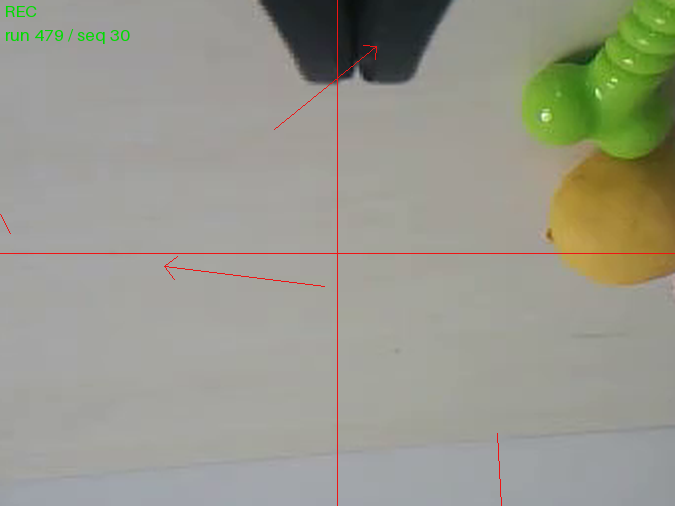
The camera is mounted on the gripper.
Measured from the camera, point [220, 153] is 419 millimeters away.
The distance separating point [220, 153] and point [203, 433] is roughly 294 millimeters.
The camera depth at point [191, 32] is 362 millimeters.
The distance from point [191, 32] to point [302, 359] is 260 millimeters.
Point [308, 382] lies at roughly 597 millimeters from the camera.
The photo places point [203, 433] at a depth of 659 millimeters.
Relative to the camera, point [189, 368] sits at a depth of 581 millimeters.
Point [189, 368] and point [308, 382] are 73 millimeters apart.
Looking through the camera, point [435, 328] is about 543 millimeters away.
